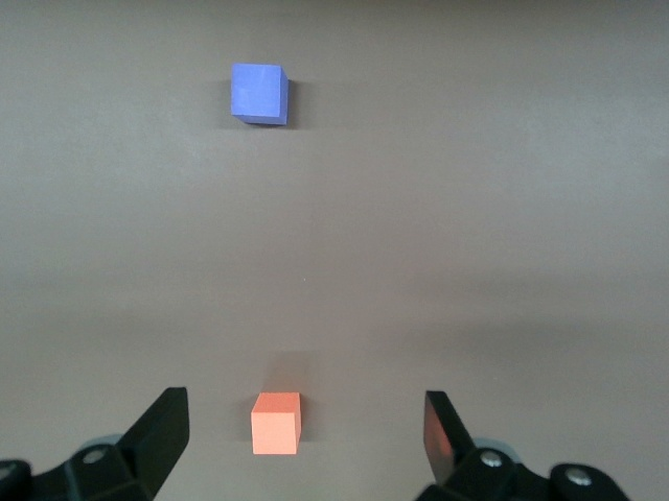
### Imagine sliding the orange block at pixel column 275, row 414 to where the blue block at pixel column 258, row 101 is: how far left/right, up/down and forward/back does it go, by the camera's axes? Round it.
left by 1 cm, up by 41 cm, back by 7 cm

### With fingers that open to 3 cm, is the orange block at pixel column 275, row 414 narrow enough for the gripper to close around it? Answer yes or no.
no

